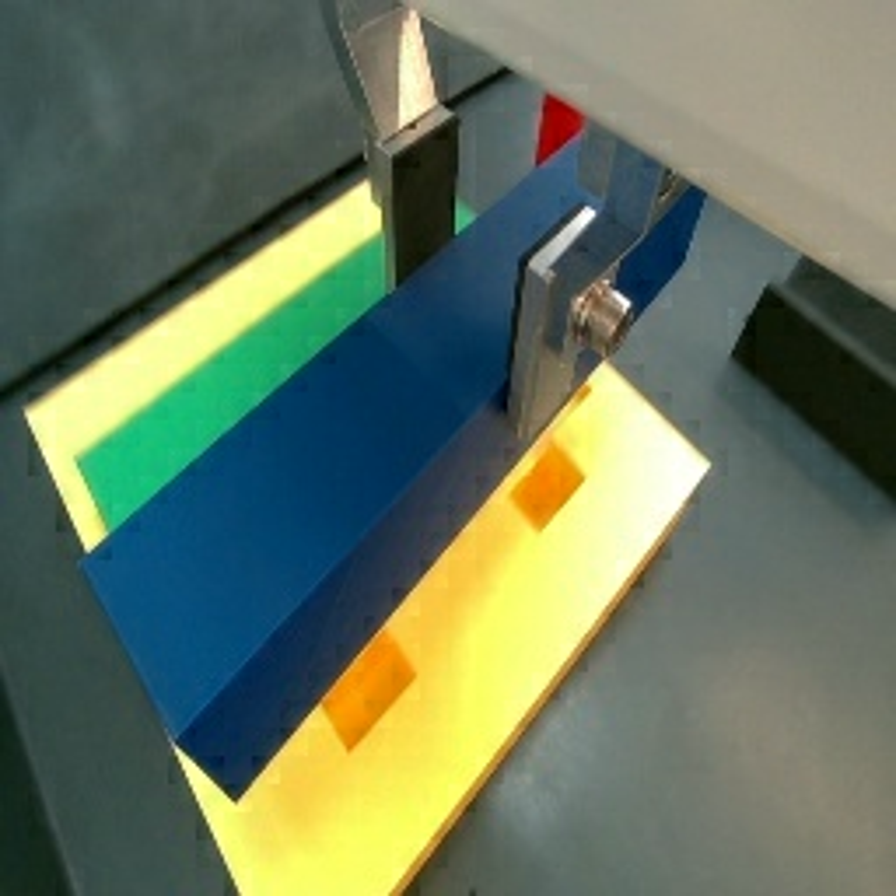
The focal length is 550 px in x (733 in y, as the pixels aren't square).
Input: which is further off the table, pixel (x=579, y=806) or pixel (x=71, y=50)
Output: The one that's higher is pixel (x=71, y=50).
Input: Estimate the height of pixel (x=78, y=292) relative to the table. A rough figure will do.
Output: Pixel (x=78, y=292) is 2 cm above the table.
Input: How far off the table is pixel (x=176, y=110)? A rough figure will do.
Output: Measured up from the table, pixel (x=176, y=110) is at 6 cm.
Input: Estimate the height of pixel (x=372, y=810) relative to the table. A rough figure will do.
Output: Pixel (x=372, y=810) is 5 cm above the table.
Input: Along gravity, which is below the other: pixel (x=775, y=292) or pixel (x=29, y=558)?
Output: Of pixel (x=775, y=292) and pixel (x=29, y=558), pixel (x=29, y=558) is lower.
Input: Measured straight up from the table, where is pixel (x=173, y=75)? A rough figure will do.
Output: Measured up from the table, pixel (x=173, y=75) is at 7 cm.
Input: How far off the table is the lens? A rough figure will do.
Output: The lens's height over the table is 26 cm.
